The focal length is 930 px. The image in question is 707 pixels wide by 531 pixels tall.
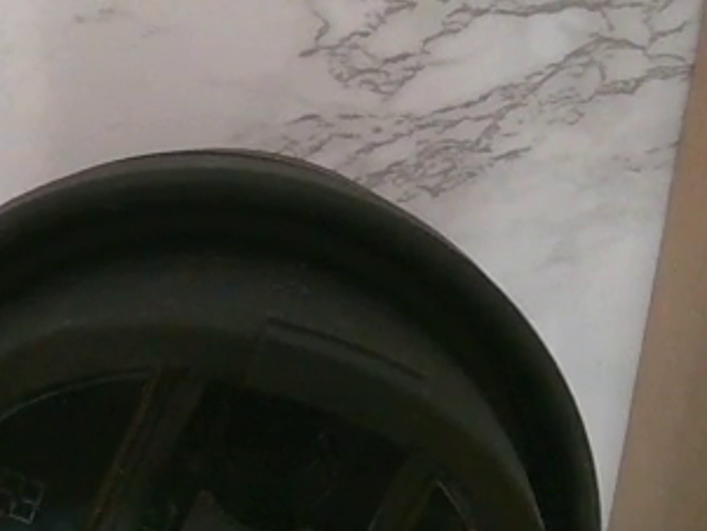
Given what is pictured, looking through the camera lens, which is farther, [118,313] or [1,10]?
[1,10]

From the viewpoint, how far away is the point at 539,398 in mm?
99

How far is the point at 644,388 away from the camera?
0.192 metres

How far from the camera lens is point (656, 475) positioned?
0.601 feet

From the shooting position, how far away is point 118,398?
0.269 feet

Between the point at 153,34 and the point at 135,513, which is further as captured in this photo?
the point at 153,34

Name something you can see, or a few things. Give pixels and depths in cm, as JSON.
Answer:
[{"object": "takeout coffee", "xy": [205, 386], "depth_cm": 8.2}]

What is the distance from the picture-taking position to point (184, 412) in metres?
0.082

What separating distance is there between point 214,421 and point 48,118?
0.110m

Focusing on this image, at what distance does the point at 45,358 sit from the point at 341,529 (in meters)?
0.032

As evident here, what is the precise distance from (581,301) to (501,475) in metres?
0.112

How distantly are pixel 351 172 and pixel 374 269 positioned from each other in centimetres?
9.2

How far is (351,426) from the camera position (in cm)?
8.5

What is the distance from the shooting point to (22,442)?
3.24 inches

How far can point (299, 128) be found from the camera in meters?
0.181

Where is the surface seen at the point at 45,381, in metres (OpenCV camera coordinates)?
(-0.027, 0.010, 0.079)

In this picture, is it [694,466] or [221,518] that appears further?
[694,466]

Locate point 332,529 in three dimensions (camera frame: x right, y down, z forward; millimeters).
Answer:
(-2, 25, 87)
